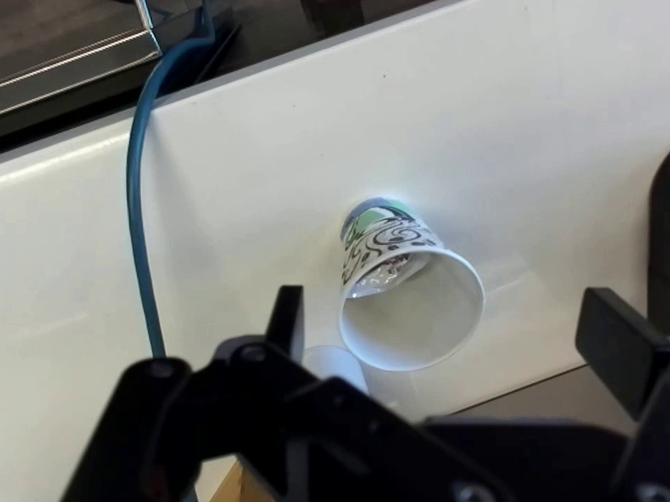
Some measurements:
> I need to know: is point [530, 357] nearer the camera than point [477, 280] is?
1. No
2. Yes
1
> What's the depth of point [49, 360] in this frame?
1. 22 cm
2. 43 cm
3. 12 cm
2
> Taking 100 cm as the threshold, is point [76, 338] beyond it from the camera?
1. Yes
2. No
2
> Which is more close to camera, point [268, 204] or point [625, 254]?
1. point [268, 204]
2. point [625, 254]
1
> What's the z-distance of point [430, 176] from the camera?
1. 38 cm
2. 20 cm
1
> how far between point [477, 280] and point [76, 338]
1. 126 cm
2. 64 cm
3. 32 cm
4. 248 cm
3
